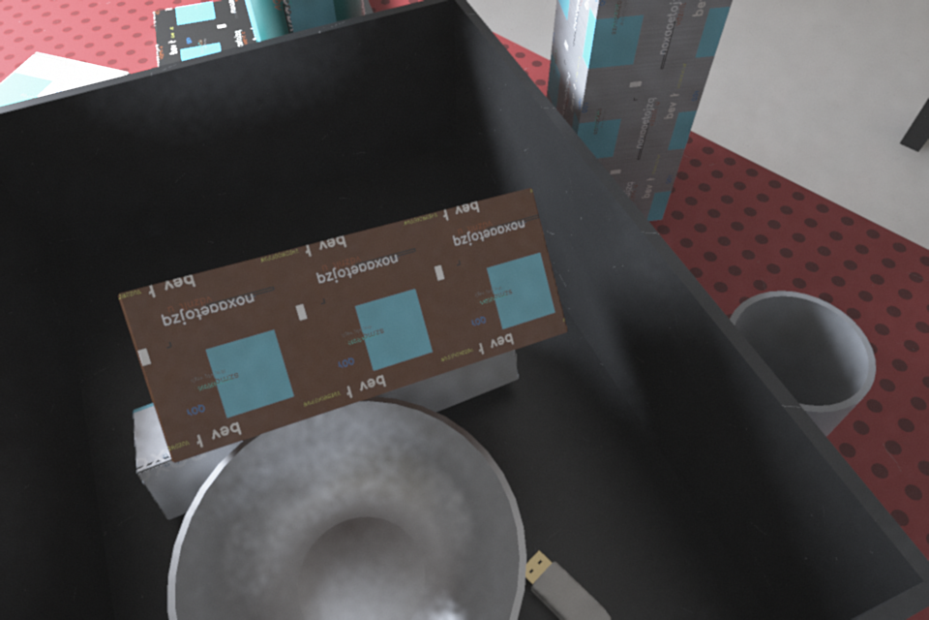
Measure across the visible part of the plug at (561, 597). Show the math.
Real span: about 1.8 cm
Edge pixels: (550, 609), (576, 582)
Apparent span = sqrt((576 - 550)^2 + (609 - 582)^2) = 37 px
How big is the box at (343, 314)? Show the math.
Real span: about 16.1 cm
Edge pixels: (145, 379), (547, 248)
Apparent span = sqrt((547 - 145)^2 + (379 - 248)^2) = 423 px
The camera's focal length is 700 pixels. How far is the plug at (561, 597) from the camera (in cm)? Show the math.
Depth = focal length * real span / apparent span = 700 * 1.8 / 37 = 34.1 cm
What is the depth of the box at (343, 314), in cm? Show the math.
Depth = focal length * real span / apparent span = 700 * 16.1 / 423 = 26.6 cm
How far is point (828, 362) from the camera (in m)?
0.353
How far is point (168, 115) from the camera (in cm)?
41.9
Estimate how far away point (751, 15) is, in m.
2.267
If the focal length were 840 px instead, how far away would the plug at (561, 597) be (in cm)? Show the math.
Depth = focal length * real span / apparent span = 840 * 1.8 / 37 = 40.9 cm
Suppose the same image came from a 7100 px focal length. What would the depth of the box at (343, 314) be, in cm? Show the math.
Depth = focal length * real span / apparent span = 7100 * 16.1 / 423 = 270.2 cm
